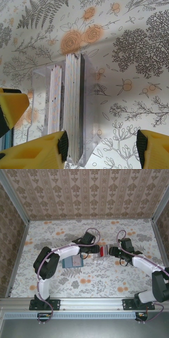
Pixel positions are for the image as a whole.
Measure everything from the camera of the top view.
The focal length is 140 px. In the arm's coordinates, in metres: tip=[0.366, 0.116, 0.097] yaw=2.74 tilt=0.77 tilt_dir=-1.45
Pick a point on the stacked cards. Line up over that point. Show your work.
Stacked cards: pixel (66, 106)
Spot straight below the gripper: (132, 126)
Error right in the picture ~ -0.037 m
Error up in the picture ~ 0.022 m
Picture right, in the arm's axes = (cos(yaw), sin(yaw)) = (cos(2.74), sin(2.74)) = (-0.920, 0.391)
Picture up, in the arm's axes = (-sin(yaw), cos(yaw)) = (-0.391, -0.920)
Move = error right * picture right + error up * picture up = -0.037 * (-0.920, 0.391) + 0.022 * (-0.391, -0.920) = (0.025, -0.035) m
New position = tip + move = (0.366, 0.116) + (0.025, -0.035) = (0.391, 0.081) m
Length of the move = sqrt(0.025**2 + (-0.035)**2) = 0.043 m
Lined up before the move (within 0.02 m)? 0.043 >= 0.02, so no
